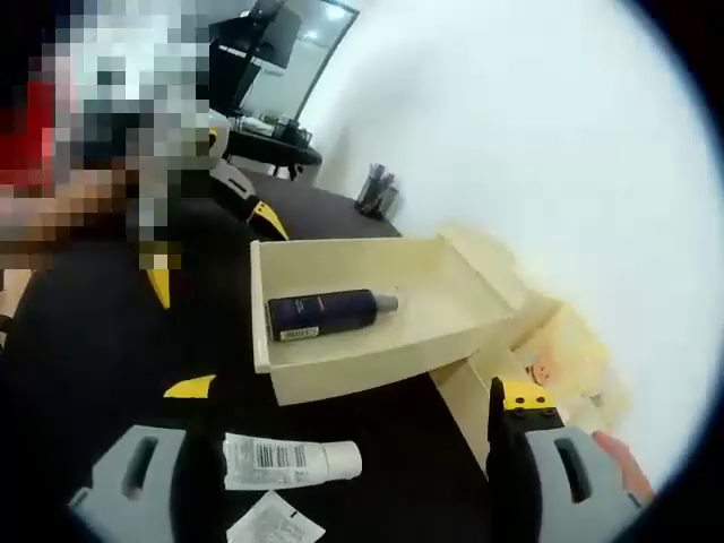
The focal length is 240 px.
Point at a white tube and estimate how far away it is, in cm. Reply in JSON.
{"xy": [292, 459], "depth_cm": 10.5}
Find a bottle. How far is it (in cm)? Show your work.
Position in the image: (328, 311)
Opposite edges: (330, 292), (335, 332)
Span in the image = sqrt((335 - 330)^2 + (332 - 292)^2) = 40 px
True span: about 3.3 cm
Distance from the camera = focal length * true span / span in the image = 240 * 3.3 / 40 = 19.8 cm
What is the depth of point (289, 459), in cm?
10.5
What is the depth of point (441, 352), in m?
0.168
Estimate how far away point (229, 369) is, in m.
0.154
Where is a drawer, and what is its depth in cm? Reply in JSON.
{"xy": [339, 373], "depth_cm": 13.4}
